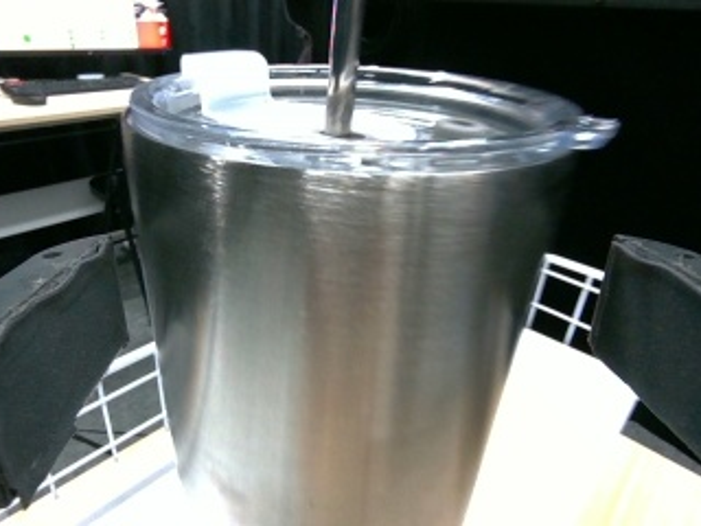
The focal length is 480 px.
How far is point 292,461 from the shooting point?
0.086 metres

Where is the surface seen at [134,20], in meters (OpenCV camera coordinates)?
(-0.802, -0.899, 1.713)

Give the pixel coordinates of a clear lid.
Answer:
(472, 121)

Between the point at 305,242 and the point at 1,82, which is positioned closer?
the point at 305,242

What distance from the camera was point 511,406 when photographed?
0.249m

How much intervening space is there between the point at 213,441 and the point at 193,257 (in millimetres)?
39

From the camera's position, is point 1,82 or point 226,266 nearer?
point 226,266

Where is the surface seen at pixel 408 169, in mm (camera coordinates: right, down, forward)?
(8, -12, 64)

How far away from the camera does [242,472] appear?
91 mm

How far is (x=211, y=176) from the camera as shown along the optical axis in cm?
6.7

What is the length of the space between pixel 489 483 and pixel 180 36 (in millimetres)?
2120

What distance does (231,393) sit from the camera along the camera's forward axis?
0.276 ft

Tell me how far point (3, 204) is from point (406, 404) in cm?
193.0

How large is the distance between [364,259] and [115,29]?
1.997 metres

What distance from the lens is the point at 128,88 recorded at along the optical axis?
5.056ft

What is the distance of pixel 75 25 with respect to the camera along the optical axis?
155.2cm

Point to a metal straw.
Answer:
[342,66]

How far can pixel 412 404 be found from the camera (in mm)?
84

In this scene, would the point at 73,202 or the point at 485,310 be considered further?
the point at 73,202
